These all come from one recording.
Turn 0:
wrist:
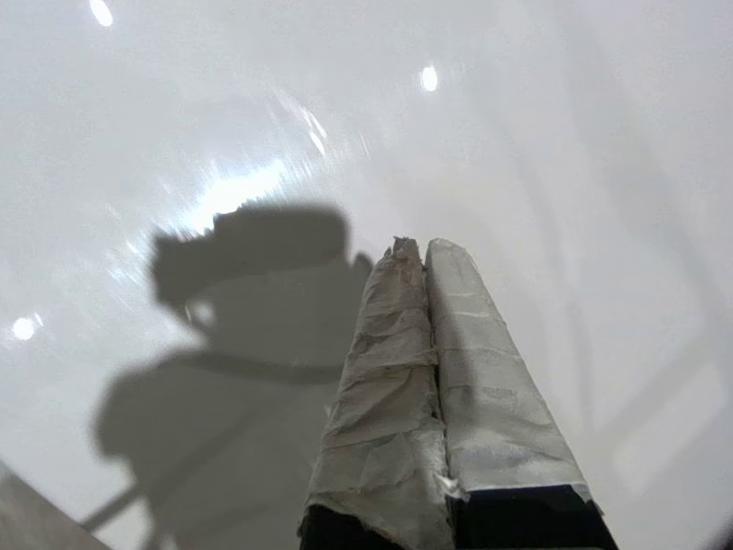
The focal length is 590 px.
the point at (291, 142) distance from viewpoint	216 mm
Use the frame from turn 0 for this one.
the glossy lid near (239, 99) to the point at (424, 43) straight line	71 mm
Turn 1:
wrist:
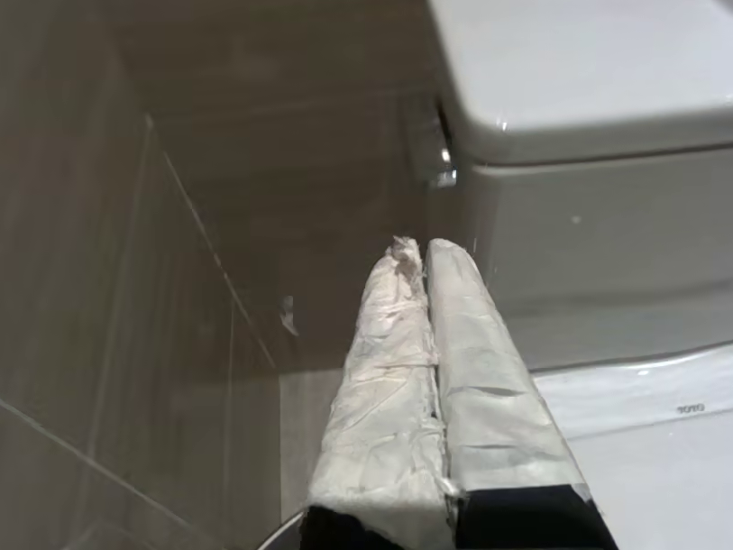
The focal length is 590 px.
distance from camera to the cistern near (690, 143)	319 mm
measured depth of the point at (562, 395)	521 mm
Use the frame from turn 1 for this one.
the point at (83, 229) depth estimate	451 mm
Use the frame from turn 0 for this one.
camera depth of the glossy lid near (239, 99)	208 mm
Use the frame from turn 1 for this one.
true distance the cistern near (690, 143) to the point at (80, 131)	430 mm
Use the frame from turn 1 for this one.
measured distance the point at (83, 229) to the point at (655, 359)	501 mm
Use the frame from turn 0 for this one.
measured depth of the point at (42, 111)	197 mm
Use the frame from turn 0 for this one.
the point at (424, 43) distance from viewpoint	220 mm
